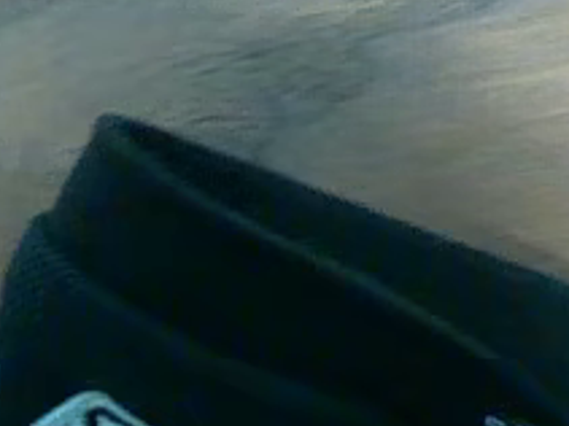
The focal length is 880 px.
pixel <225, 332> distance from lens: 111 mm
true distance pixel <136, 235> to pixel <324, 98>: 35 mm
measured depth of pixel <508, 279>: 117 mm
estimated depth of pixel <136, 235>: 114 mm
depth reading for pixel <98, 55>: 126 mm
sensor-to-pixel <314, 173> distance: 125 mm
